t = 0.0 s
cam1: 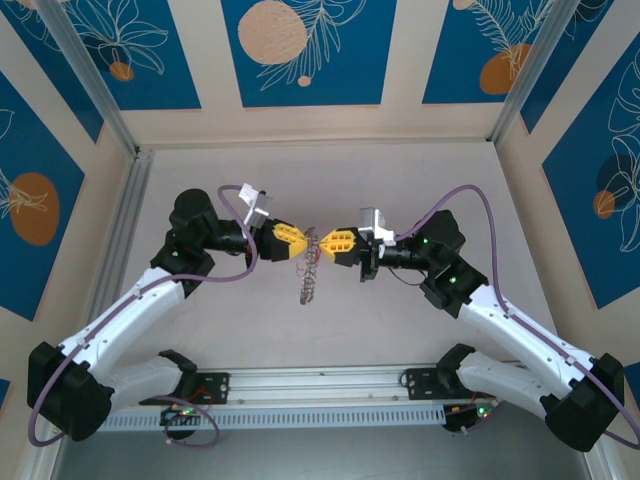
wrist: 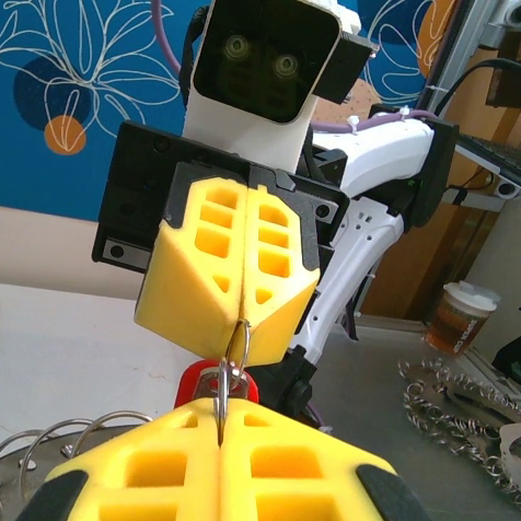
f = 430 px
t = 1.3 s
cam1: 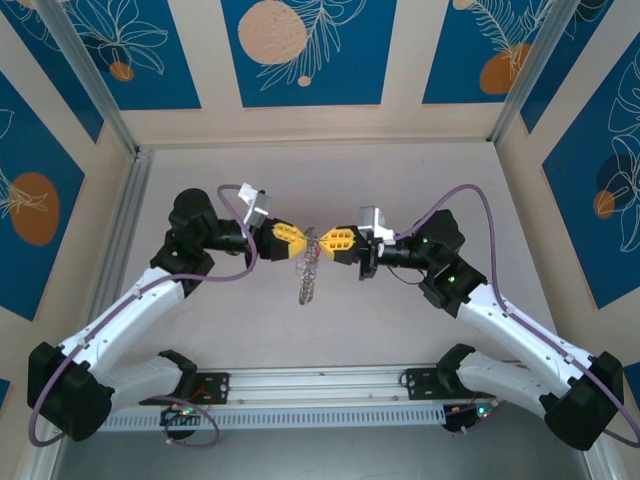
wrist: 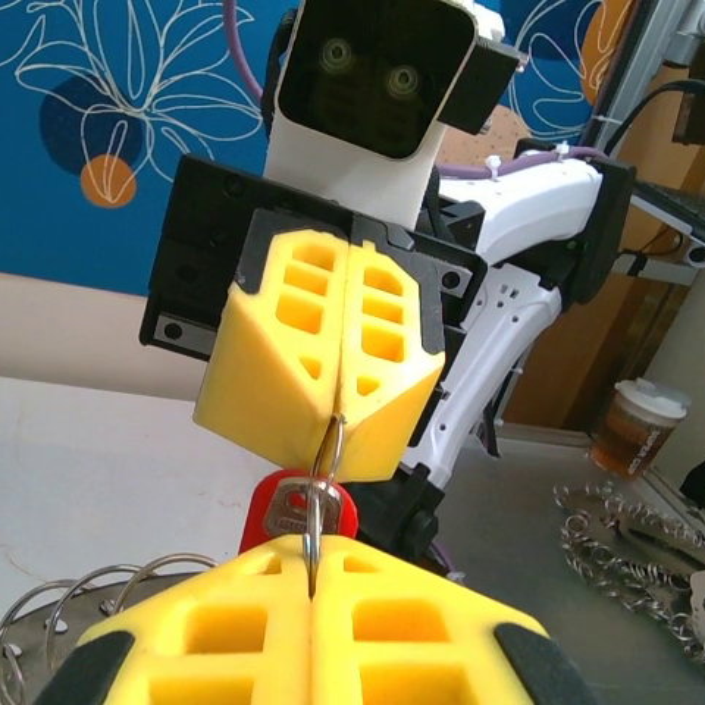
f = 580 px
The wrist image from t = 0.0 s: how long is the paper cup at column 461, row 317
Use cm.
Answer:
13.9
